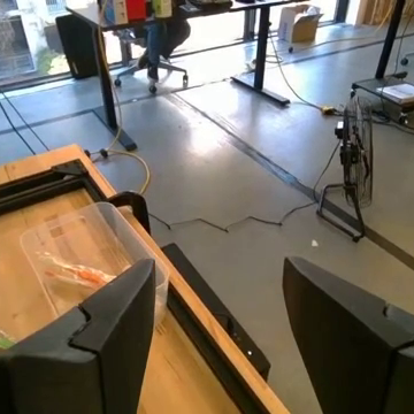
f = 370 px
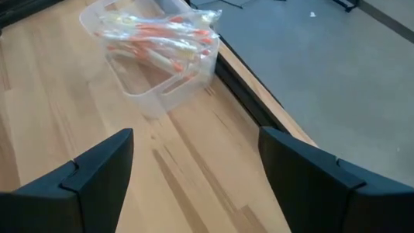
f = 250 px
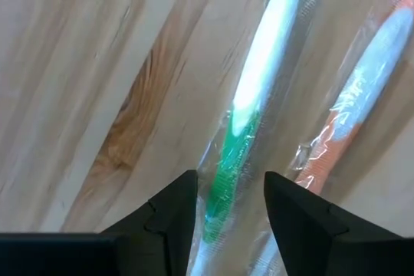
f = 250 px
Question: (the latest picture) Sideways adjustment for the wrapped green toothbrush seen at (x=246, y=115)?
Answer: Right by 0.007 m

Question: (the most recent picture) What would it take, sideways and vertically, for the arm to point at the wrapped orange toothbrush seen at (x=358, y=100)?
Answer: Right by 0.061 m and up by 0.033 m

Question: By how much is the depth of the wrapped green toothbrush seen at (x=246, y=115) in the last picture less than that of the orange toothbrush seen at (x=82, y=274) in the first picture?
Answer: 0.411 m

